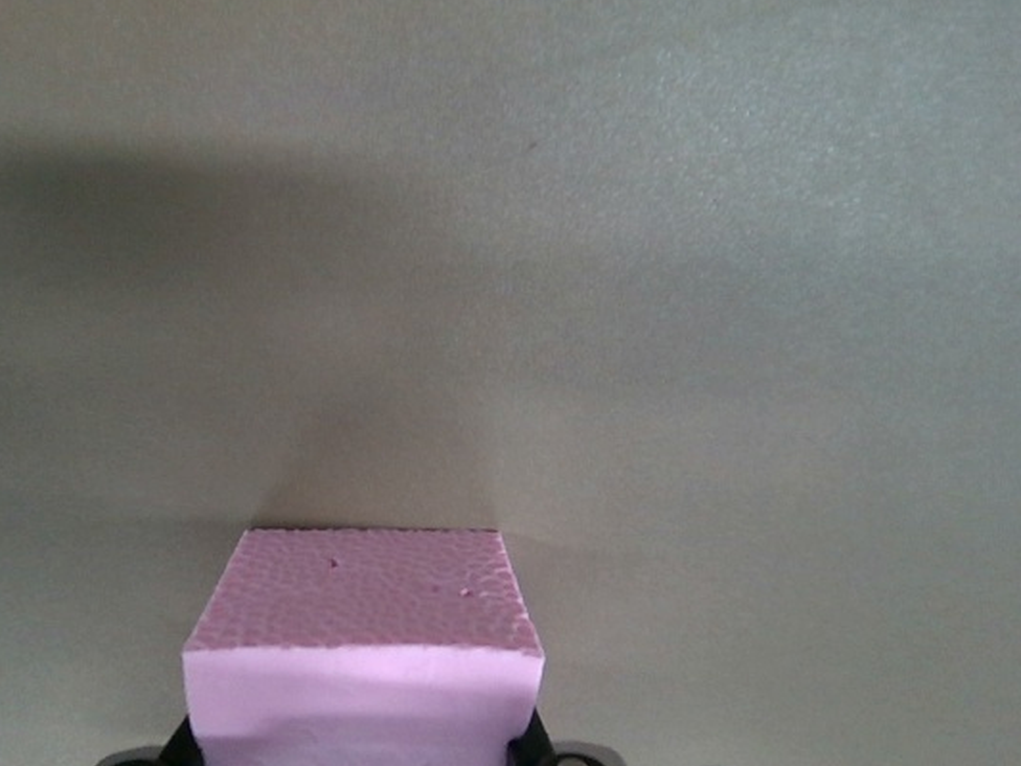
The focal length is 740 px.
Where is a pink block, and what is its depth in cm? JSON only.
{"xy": [363, 667], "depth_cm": 12.1}
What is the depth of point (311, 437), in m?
0.168
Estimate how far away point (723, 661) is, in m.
0.188
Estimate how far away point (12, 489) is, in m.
0.172
